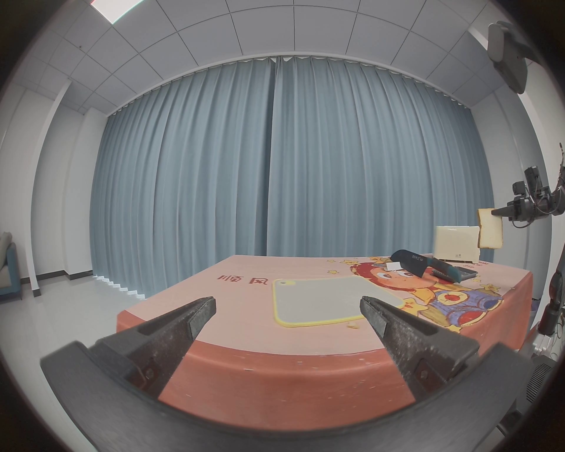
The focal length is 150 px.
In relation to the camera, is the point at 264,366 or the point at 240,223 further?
the point at 240,223

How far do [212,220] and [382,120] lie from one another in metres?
1.824

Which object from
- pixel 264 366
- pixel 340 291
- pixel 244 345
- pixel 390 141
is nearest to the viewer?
pixel 264 366

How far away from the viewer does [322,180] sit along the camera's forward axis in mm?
1163

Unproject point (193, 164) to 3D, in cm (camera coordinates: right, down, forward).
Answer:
(-84.1, -58.9, 126.7)

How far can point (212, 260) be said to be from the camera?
4.071ft

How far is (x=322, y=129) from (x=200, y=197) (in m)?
1.231

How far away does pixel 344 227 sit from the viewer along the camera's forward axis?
3.813 feet

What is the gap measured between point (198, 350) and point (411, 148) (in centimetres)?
188.3

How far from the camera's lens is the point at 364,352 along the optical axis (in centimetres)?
13.7

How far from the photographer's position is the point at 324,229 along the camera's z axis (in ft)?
3.874

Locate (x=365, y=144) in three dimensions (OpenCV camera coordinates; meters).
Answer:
(0.720, -0.714, 1.137)

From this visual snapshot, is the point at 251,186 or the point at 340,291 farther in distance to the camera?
the point at 251,186

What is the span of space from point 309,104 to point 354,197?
96.1 centimetres

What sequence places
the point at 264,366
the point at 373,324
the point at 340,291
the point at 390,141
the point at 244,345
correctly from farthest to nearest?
the point at 390,141, the point at 340,291, the point at 244,345, the point at 264,366, the point at 373,324

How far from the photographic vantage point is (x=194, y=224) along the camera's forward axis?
125.2 centimetres

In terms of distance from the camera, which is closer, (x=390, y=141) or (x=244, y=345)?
(x=244, y=345)

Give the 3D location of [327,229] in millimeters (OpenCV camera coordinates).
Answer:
(361, 29, 1180)

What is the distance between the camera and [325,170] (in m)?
1.175

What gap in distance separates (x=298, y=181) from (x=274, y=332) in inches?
44.20

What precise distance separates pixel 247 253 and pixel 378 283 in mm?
1012

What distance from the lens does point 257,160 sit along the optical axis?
118.5 centimetres

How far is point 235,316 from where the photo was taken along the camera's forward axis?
22.3 cm
